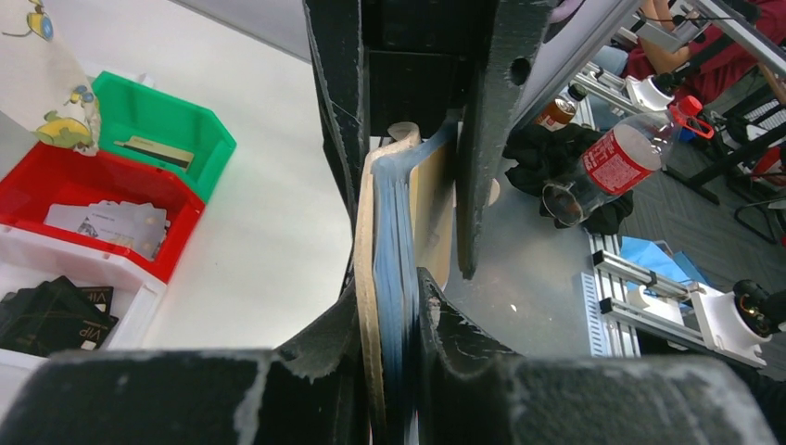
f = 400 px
Robot, is the patterned cloth at <50, 102> under 200 millimetres from your finger tips? True or false? Answer: false
